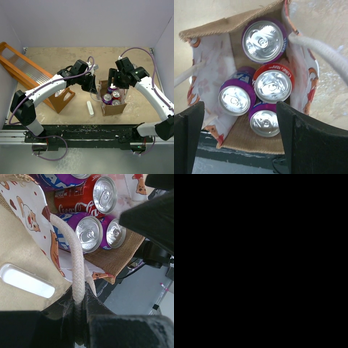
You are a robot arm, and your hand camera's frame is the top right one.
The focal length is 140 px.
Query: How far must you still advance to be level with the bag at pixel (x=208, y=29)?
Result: 0.092 m
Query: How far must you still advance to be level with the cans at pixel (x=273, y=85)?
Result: 0.054 m
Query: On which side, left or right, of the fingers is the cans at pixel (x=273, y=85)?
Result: right
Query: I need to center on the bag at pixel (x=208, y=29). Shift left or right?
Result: left
